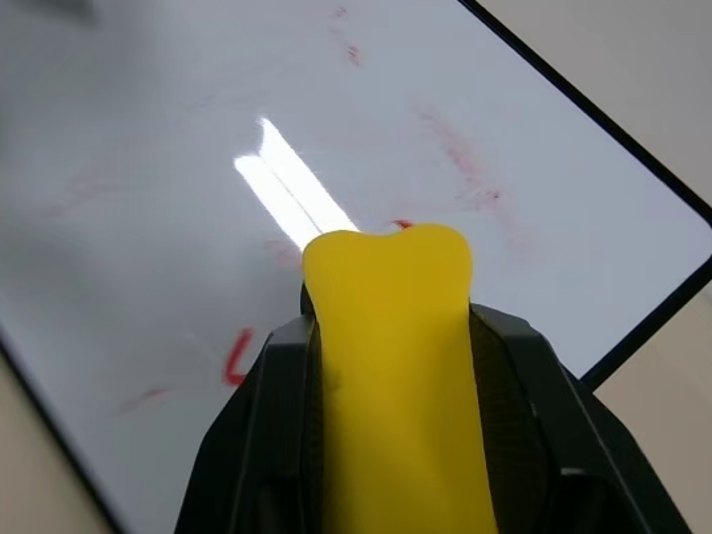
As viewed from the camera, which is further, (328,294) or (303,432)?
(328,294)

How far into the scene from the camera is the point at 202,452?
0.07 meters

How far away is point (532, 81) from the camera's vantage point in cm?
18.1

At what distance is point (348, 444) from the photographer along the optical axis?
0.08m

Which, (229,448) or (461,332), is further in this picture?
(461,332)

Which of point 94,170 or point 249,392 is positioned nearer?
point 249,392

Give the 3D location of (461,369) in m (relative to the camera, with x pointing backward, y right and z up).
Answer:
(-0.091, 0.018, -0.018)

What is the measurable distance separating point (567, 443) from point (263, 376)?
1.60 inches

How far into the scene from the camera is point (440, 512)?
3.12 inches

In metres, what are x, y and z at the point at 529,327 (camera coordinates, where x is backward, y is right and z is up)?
(-0.086, 0.028, -0.010)

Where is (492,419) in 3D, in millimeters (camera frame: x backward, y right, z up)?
(-80, 21, -23)

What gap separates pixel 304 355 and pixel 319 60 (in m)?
0.13

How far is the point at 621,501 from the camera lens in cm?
5.9

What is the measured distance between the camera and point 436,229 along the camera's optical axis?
0.354 ft

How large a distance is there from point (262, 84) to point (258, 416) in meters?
0.13

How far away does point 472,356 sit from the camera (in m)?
0.09

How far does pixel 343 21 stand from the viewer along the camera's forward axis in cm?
18.3

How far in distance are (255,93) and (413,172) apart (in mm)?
58

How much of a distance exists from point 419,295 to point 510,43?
0.422ft

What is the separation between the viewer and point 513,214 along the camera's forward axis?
0.16 meters

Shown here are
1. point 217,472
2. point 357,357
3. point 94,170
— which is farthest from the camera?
point 94,170

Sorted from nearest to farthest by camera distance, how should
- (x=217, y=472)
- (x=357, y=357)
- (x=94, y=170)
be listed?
1. (x=217, y=472)
2. (x=357, y=357)
3. (x=94, y=170)

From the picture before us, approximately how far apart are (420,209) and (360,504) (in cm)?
10.4
